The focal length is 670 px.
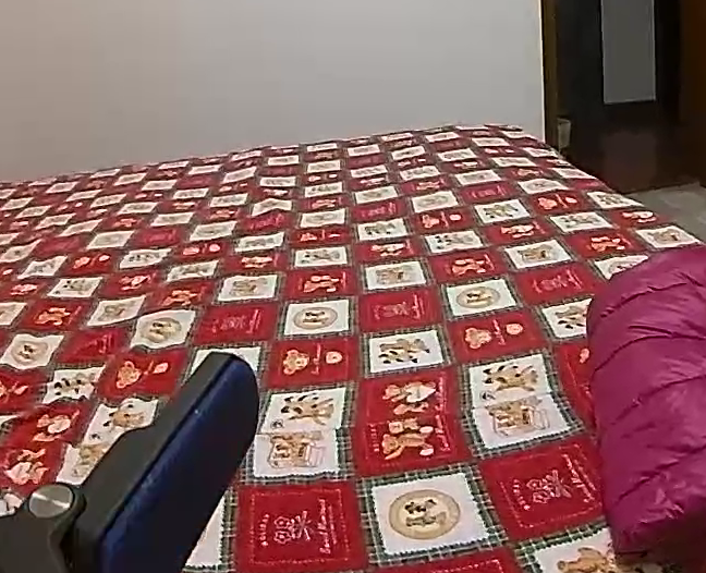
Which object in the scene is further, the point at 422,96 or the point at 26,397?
the point at 422,96

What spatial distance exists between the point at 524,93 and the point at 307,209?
5.407 ft

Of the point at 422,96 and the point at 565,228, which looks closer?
the point at 565,228

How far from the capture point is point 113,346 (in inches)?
29.22

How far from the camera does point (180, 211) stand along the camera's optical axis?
1.228 metres

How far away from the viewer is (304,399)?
0.606m

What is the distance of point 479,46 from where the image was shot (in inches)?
93.71

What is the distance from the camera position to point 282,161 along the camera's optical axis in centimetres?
150.3

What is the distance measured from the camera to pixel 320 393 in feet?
1.994

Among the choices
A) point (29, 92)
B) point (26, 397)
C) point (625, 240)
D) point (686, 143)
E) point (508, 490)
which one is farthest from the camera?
point (686, 143)

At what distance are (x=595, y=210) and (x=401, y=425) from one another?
0.582m

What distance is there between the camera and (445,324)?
704mm

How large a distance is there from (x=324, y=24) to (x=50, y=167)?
1139 millimetres

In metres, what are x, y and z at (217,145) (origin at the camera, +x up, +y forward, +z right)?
(0.481, 2.341, -0.498)

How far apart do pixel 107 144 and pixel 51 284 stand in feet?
4.870

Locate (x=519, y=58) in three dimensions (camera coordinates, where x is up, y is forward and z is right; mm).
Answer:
(881, 2422, 629)

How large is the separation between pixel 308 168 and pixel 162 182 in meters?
0.340

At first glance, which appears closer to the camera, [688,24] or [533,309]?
[533,309]

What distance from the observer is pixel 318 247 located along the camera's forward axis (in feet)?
3.174

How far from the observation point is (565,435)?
0.498 meters

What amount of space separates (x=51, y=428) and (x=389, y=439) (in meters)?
0.326

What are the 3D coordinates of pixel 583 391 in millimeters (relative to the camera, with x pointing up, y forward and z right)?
(-94, 546, 192)

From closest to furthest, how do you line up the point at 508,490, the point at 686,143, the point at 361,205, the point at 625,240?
the point at 508,490 → the point at 625,240 → the point at 361,205 → the point at 686,143
